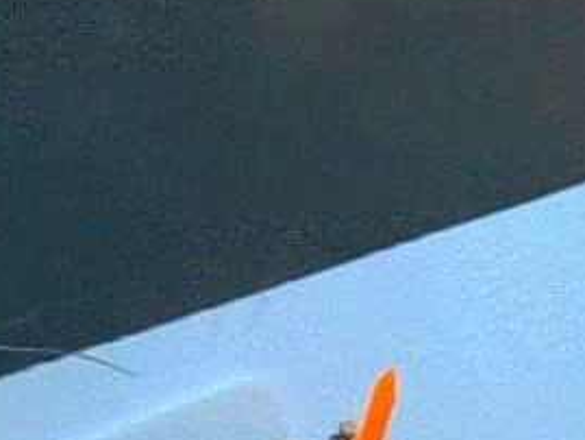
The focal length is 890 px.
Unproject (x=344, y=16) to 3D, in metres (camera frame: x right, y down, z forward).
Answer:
(0.010, -0.041, 0.187)

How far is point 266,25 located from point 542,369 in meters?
0.095

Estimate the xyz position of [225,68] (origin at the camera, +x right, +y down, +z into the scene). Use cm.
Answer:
(-1.3, -2.8, 16.9)

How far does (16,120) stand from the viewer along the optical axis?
0.473 feet

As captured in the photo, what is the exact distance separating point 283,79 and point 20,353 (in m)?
0.075

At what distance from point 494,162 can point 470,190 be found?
0.033 feet

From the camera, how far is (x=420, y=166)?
0.623 feet

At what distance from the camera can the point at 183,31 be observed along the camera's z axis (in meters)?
0.166

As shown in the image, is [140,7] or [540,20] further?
[540,20]

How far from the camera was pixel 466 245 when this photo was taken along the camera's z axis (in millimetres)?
192

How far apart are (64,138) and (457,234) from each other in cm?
8.6

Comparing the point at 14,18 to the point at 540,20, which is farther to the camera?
the point at 540,20

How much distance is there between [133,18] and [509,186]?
91 mm

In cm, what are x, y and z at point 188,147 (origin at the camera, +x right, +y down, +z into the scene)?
(-1.9, -1.3, 16.1)

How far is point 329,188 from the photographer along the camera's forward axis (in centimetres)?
17.6

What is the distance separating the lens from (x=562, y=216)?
0.209m

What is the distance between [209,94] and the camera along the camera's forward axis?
0.545 ft

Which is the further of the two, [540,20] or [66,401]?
[540,20]

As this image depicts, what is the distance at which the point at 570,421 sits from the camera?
200 millimetres

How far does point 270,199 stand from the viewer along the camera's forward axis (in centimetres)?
16.8

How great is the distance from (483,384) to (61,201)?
0.317 feet
